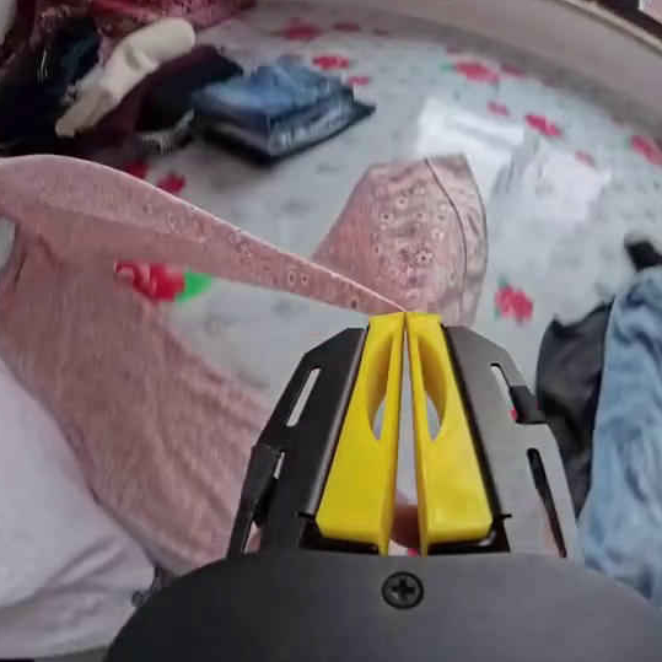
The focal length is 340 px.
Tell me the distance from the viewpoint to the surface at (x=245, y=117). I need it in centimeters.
Roughly 61.8 centimeters
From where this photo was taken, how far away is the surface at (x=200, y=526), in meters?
Roughly 0.409 meters
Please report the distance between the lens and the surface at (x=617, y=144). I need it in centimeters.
Roughly 84.5 centimeters
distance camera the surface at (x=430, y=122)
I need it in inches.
Roughly 31.7 inches
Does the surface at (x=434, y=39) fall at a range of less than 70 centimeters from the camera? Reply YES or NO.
NO
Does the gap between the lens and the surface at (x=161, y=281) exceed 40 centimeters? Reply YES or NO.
YES
